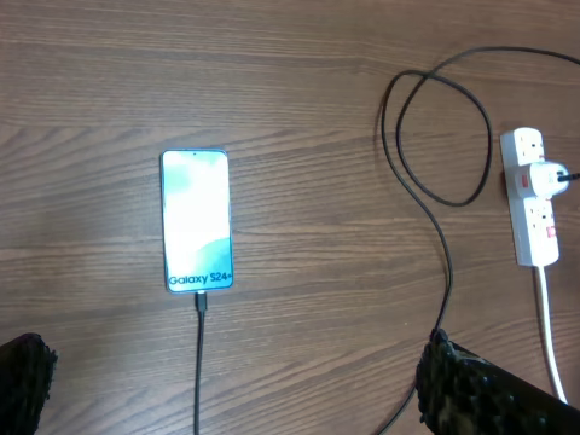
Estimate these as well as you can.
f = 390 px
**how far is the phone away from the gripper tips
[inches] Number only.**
13.9

